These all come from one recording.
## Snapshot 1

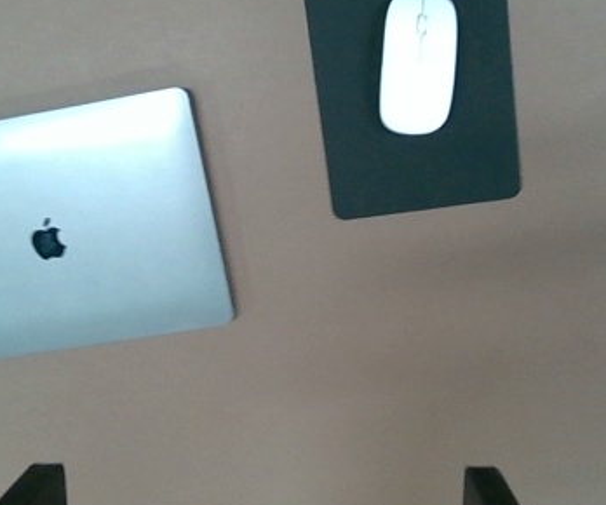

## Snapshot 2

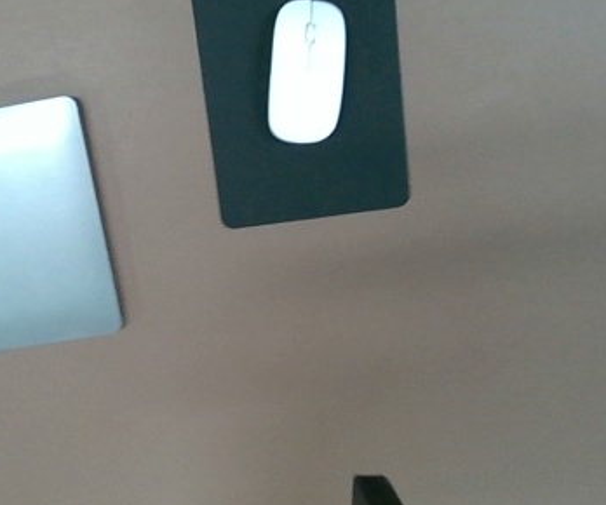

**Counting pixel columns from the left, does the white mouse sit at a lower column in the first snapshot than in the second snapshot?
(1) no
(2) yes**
1

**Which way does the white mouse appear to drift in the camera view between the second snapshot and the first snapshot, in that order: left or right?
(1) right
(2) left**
1

